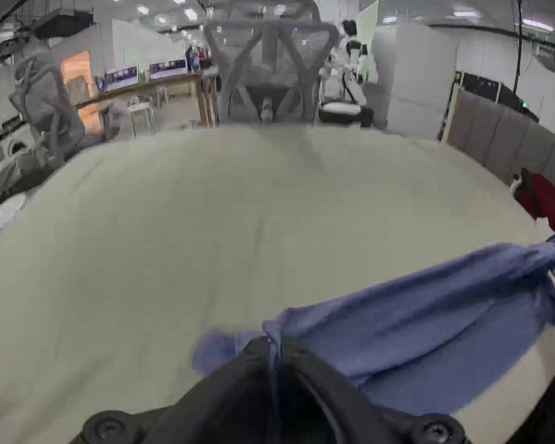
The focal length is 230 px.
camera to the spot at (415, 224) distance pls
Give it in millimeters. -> 402 millimeters from the camera.
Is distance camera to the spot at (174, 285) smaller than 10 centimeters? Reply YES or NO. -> NO.
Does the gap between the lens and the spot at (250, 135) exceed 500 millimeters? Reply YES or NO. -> YES.
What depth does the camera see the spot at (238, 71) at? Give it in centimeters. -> The spot at (238, 71) sits about 82.8 centimeters away.
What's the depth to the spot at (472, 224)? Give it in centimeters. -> Looks like 42.3 centimeters.
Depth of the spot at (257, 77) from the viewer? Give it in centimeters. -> Somewhere near 85.4 centimeters.
